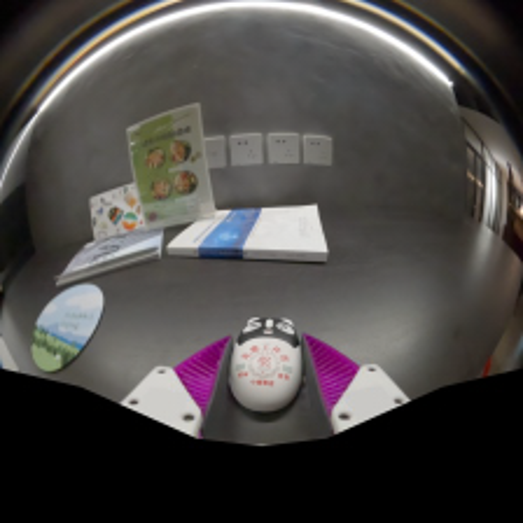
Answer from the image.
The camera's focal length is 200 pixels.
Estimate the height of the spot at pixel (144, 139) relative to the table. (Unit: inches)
10.5 in
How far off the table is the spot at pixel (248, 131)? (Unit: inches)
9.7 in
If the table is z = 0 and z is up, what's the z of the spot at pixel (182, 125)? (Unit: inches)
10.9 in
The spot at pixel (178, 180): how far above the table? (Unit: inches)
5.2 in
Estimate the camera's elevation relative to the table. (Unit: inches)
6.8 in
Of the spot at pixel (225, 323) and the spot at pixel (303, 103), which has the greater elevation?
The spot at pixel (303, 103)
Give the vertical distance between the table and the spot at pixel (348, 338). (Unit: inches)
0.0 in
